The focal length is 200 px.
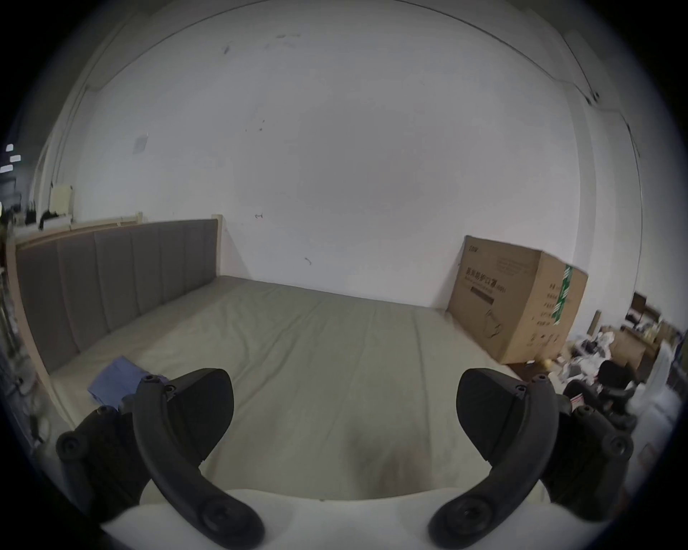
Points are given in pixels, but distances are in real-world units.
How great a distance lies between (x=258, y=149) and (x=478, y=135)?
4.600 ft

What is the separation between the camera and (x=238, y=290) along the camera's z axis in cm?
98.4

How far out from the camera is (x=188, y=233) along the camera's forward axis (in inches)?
31.46

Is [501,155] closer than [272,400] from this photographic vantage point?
No

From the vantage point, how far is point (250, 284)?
109.9cm

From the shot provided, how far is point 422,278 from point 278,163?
43.27 inches

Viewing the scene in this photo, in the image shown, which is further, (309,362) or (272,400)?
(309,362)

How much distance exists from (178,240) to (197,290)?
280mm

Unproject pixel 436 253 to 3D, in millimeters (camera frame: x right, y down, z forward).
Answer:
(564, -136, 1155)

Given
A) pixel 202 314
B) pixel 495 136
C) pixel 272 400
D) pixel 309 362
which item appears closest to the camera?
pixel 272 400

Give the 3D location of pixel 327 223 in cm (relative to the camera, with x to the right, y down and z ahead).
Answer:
(-9.3, -29.5, 112.0)

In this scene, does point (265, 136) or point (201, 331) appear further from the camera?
point (265, 136)

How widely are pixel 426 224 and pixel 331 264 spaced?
2.005 ft

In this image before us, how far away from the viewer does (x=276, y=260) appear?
116.9 centimetres

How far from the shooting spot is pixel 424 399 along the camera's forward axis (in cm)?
46.9

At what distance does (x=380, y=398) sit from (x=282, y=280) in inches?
36.17

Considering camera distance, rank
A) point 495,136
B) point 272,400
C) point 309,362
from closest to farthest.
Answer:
point 272,400
point 309,362
point 495,136

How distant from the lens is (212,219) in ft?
3.329

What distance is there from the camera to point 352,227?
1.124 m

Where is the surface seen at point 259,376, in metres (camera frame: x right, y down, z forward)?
(-0.222, 0.265, 0.467)

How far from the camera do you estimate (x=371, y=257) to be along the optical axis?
116.7 cm

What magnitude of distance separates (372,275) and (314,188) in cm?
60.4

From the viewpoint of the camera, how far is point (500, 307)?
2.433 ft
